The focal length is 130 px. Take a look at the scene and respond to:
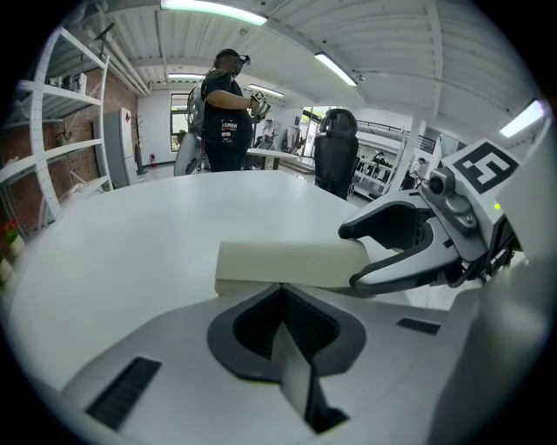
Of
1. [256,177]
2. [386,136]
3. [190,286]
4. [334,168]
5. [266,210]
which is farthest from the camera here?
[386,136]

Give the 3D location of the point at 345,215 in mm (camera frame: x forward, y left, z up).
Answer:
(301, -163, 14)

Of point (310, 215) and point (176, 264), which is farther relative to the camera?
point (310, 215)

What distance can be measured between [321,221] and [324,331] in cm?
21.1

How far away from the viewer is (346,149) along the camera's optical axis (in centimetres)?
60.8

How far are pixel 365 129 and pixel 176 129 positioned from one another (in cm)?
628.7

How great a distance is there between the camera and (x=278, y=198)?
1.051 feet

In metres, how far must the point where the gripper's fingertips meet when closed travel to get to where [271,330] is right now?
0.044

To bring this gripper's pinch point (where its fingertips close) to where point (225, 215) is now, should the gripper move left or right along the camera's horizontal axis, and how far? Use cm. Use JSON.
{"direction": "left", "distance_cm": 10.2}

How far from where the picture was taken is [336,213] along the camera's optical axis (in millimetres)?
303

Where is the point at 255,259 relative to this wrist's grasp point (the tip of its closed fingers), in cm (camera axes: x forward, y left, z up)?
(0.5, 3.0, 1.8)

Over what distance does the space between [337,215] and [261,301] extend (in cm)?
26.7

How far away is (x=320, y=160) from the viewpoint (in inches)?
37.05

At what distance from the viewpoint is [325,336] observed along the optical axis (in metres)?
0.069

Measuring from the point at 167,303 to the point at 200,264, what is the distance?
2.13 inches

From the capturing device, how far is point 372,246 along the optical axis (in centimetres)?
21.1

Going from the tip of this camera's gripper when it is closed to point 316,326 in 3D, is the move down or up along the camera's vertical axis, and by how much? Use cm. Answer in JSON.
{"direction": "down", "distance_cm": 2.0}

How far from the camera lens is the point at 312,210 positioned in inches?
11.54

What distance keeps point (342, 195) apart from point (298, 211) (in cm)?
64.1

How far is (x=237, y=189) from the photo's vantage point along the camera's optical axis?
0.332m

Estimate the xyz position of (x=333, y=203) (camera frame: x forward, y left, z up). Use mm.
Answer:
(351, -153, 48)

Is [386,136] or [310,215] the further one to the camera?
[386,136]

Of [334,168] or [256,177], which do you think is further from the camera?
[334,168]

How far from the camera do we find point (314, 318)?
7.5 centimetres

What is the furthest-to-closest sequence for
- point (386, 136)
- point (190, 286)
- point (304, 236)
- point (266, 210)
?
point (386, 136) → point (266, 210) → point (304, 236) → point (190, 286)

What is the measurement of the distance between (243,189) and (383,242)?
32.4cm

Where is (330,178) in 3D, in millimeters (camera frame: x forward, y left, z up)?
(879, -364, 303)
